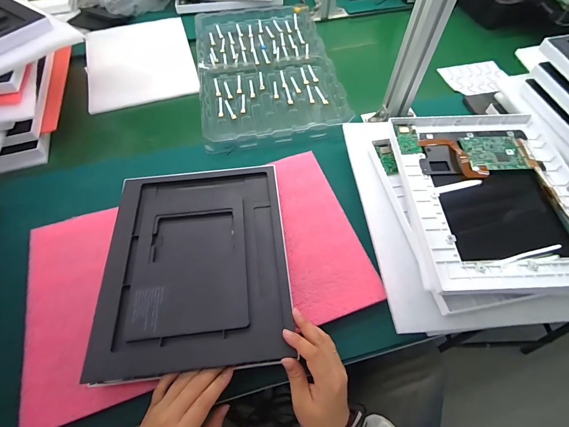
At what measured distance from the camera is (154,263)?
42.4 cm

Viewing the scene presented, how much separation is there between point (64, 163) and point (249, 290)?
513 mm

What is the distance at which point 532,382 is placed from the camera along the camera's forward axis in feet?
3.874

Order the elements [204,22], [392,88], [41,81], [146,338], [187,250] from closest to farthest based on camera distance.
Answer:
[146,338], [187,250], [392,88], [41,81], [204,22]

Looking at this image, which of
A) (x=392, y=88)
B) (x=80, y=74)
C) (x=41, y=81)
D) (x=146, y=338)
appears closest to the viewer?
(x=146, y=338)

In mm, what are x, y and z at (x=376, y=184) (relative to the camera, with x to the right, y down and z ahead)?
(152, -47, 502)

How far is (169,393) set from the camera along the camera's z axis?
13.62 inches

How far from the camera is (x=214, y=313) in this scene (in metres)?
0.380

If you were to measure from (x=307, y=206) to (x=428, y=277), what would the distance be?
210mm

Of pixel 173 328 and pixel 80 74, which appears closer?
pixel 173 328

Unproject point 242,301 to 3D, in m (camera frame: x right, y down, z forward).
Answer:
(-0.054, 0.114, 0.392)

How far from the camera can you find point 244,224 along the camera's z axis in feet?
1.506

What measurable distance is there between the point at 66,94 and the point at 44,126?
0.335 ft

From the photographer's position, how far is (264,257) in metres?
0.431

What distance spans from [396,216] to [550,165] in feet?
0.881

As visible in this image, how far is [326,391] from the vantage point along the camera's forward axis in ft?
1.096

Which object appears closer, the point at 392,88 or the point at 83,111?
the point at 392,88

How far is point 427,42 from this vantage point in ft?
1.592

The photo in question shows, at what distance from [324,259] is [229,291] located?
152 mm

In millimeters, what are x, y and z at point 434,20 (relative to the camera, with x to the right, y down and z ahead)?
(223, -288, 454)

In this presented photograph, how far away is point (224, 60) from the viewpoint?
0.748 metres

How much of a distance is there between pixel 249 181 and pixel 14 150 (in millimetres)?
446

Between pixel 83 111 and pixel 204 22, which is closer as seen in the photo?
pixel 83 111
